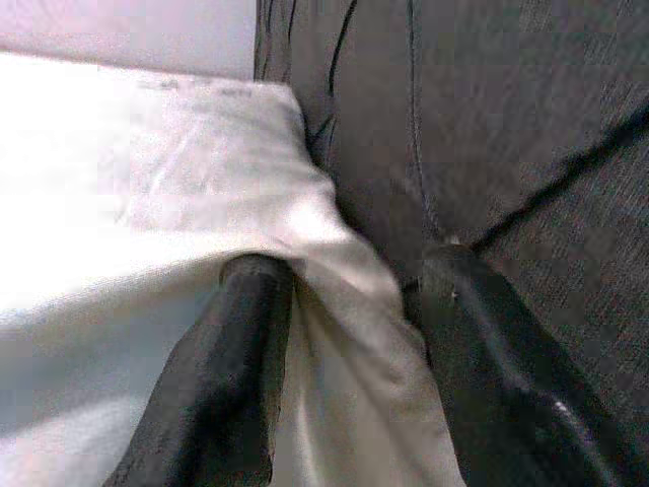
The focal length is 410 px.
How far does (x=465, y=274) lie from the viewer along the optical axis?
8.0 cm

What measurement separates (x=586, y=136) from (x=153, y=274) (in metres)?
0.108

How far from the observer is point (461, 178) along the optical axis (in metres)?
0.153

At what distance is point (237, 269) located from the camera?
84mm

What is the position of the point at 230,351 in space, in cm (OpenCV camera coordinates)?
(-1.4, 1.7, 6.2)

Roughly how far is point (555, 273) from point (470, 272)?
48mm

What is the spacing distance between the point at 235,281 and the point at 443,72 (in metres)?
0.133

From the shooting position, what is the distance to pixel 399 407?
10.4 cm

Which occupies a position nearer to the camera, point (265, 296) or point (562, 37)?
point (265, 296)

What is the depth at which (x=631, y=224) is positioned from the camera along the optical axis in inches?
3.68

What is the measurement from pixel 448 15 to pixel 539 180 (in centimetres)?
8.7

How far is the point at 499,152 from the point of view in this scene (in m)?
0.134

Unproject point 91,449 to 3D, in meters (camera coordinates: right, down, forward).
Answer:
(-0.043, 0.039, 0.077)

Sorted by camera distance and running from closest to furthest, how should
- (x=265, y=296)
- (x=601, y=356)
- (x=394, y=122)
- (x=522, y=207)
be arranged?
1. (x=265, y=296)
2. (x=601, y=356)
3. (x=522, y=207)
4. (x=394, y=122)

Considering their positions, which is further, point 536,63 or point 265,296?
point 536,63

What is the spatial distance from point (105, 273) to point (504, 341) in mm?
77

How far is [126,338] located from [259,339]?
0.123ft

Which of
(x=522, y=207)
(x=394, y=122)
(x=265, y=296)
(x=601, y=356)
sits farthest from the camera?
(x=394, y=122)

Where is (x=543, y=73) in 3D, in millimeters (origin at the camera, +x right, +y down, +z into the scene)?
(61, -47, 116)

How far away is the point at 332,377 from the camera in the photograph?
105 millimetres

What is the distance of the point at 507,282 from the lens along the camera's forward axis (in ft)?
0.263

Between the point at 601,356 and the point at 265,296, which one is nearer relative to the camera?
the point at 265,296

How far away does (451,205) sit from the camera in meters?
0.158
